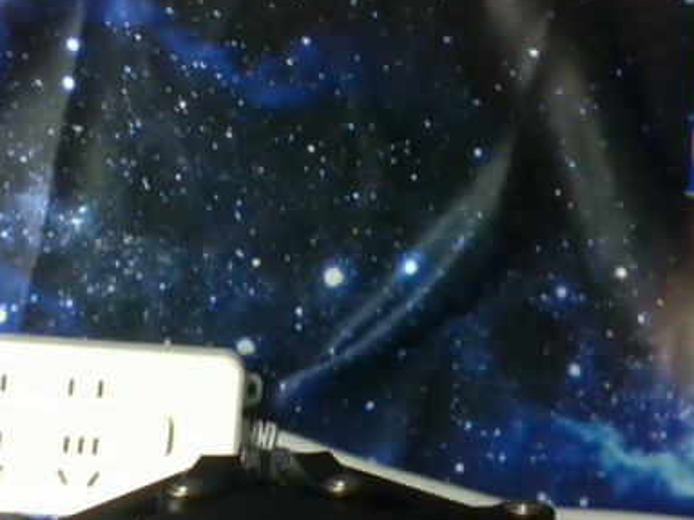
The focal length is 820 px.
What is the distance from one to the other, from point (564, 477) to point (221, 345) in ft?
0.59

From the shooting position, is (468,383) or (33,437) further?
(468,383)

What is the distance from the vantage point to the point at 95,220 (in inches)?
14.85

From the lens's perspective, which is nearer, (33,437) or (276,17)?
(33,437)

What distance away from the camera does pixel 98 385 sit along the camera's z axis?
35.2 cm

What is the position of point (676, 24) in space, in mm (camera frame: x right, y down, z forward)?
(158, -114, 408)

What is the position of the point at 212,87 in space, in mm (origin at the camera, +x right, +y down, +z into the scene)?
(-63, -82, 382)

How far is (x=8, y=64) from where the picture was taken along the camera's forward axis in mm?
367

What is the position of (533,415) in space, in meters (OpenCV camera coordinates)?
(0.090, 0.075, 0.409)

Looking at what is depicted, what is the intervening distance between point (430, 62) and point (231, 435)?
19.8cm

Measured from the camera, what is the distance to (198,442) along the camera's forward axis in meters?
0.36

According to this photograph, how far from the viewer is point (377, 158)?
0.39 m

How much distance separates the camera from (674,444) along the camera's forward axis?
419 millimetres

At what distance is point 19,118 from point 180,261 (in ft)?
0.33

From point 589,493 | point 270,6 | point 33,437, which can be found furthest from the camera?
point 589,493

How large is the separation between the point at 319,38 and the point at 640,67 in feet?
0.51

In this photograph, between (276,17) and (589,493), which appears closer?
(276,17)

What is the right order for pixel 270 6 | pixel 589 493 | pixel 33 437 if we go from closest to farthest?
1. pixel 33 437
2. pixel 270 6
3. pixel 589 493

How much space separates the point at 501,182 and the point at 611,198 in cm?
5.4

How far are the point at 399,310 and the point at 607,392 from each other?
0.362ft

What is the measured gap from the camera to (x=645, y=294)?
16.25 inches

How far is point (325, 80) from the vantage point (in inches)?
15.31

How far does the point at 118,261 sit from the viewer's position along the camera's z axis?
1.246 feet
